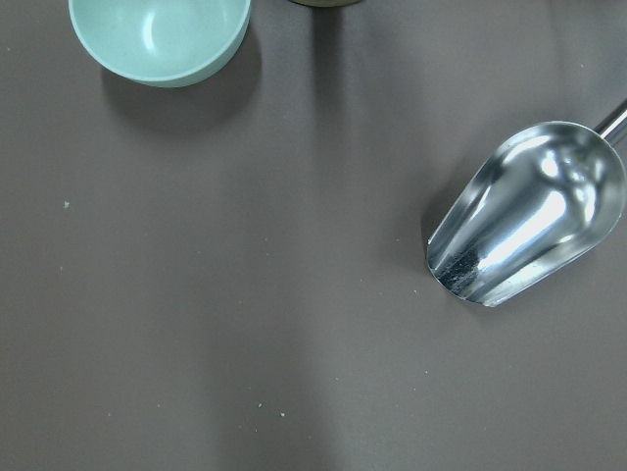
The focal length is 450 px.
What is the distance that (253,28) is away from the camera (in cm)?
37.9

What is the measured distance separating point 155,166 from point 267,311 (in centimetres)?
15.2

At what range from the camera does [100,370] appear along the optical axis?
1.205 ft

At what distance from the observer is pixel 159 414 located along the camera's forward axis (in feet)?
1.19

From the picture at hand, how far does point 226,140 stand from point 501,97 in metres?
0.23

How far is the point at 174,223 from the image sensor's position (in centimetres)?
37.2

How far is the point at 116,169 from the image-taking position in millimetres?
377

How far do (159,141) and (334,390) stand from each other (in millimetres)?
247

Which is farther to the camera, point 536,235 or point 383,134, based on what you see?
point 383,134

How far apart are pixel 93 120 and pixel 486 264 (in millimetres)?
339

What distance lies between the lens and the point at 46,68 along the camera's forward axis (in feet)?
1.27

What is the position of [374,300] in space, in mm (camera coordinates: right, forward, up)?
(48, 360, -53)

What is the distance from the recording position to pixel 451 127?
36.5 cm

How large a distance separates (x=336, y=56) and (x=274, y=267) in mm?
181

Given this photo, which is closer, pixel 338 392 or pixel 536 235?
pixel 536 235

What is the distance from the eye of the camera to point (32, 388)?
1.211 ft

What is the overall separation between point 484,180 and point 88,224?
0.32m

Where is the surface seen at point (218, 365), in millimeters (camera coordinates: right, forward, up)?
(-77, 363, -105)

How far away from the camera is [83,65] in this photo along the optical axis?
38.5cm

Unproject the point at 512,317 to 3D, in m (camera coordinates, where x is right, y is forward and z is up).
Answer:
(0.155, 0.353, -0.065)

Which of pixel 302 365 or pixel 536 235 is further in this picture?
pixel 302 365
